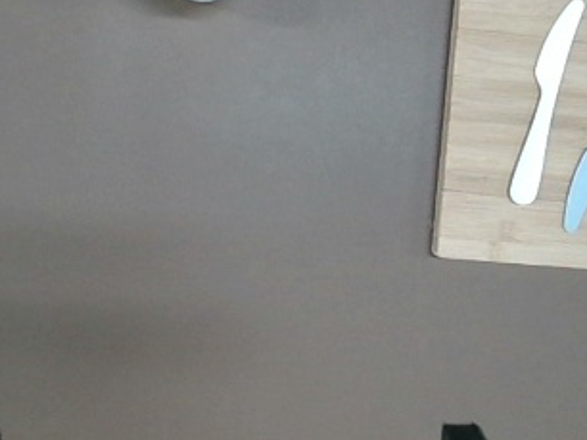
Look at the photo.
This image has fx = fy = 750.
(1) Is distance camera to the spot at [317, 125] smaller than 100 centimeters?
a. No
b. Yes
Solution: b
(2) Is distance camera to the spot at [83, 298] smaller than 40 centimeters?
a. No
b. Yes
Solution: a
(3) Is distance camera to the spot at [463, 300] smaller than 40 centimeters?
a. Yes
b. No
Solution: b
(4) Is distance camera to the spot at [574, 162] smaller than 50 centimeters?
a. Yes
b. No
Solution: b
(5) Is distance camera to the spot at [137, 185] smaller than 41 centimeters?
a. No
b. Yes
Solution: a
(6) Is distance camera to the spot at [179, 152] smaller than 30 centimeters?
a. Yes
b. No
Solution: b
